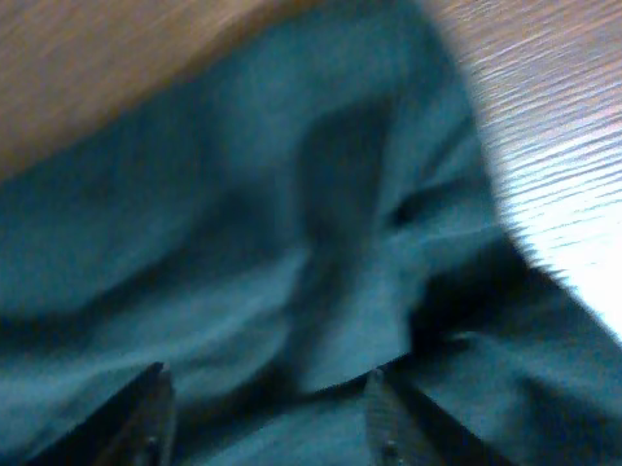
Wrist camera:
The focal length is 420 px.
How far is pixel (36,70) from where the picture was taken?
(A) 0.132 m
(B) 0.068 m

A

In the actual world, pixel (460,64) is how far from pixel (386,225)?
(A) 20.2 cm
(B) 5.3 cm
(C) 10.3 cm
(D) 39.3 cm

B

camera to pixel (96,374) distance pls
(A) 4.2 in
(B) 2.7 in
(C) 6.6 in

C

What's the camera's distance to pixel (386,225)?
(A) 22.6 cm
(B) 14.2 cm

B

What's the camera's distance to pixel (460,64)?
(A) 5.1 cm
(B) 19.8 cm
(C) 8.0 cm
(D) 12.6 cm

D

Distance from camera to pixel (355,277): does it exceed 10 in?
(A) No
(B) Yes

A

